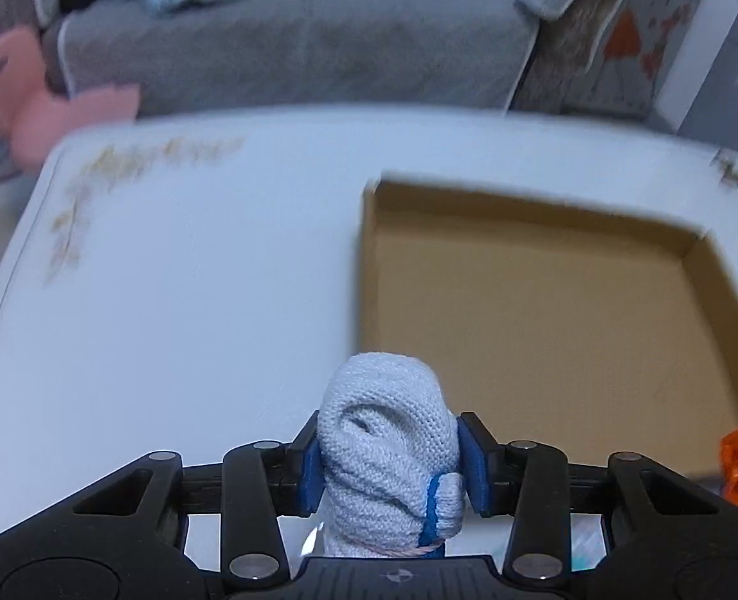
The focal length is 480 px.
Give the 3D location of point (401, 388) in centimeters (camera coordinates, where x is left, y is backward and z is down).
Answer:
(-0.8, -12.6, 2.3)

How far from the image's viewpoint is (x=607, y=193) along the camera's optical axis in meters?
0.450

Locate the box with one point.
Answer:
(375,278)

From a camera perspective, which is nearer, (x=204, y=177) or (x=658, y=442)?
(x=658, y=442)

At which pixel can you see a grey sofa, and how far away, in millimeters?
(297, 27), 781 millimeters

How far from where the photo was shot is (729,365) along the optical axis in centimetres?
31.0

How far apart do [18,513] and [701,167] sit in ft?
2.656

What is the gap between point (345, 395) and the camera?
0.417ft

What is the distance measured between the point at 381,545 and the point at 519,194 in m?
0.295

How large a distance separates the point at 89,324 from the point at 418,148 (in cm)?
32.7

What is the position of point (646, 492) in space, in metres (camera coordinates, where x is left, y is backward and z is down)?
(-0.053, -0.076, 0.038)

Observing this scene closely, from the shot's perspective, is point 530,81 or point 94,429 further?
point 530,81

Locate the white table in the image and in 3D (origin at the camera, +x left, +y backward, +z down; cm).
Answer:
[175,290], at (13.7, -32.1, -0.7)

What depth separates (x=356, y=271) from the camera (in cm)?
34.7

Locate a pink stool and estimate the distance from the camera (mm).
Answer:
(27,98), 662 mm

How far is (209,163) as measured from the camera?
1.317ft

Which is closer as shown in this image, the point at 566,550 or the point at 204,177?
the point at 566,550

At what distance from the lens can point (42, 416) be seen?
0.253 m

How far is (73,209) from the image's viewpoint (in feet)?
1.163

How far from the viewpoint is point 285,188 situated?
1.288ft

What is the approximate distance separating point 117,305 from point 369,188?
0.661ft
